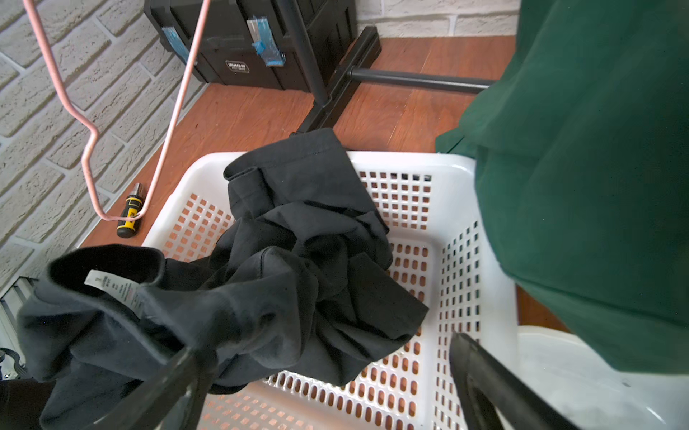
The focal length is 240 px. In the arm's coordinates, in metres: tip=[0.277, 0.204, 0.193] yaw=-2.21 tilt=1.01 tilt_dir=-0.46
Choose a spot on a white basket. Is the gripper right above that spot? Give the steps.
White basket: at (403, 395)
Spot straight below the gripper: (375, 354)
Gap right in the picture ≈ 0.018 m
Gap up in the picture ≈ -0.029 m
Picture right, in the arm's axes = (cos(yaw), sin(yaw)) = (cos(-2.21), sin(-2.21)) = (-0.597, -0.803)
Picture up, in the arm's axes = (-sin(yaw), cos(yaw)) = (0.803, -0.597)
Move = gap right × picture right + gap up × picture up = 0.018 × (-0.597, -0.803) + (-0.029) × (0.803, -0.597) = (-0.034, 0.003) m
Goal = tip + move = (0.277, 0.204) + (-0.034, 0.003) = (0.243, 0.207) m
Distance to move = √((-0.034)² + 0.003²) = 0.034 m
Lined up (within 0.02 m)? 0.034 ≥ 0.02, so no
